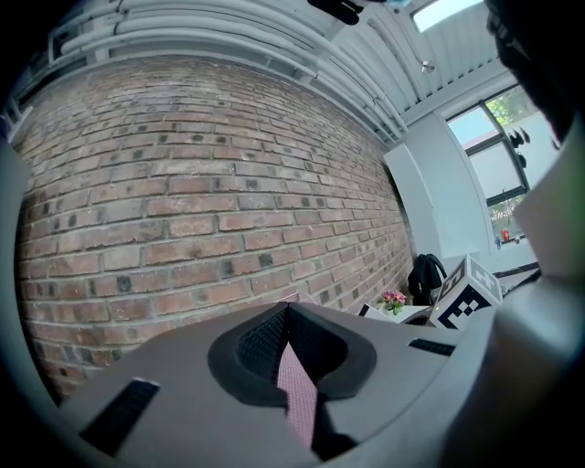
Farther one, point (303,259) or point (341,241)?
point (341,241)
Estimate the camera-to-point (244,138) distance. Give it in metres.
around 0.431 m
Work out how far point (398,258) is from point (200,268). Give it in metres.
around 1.229 m
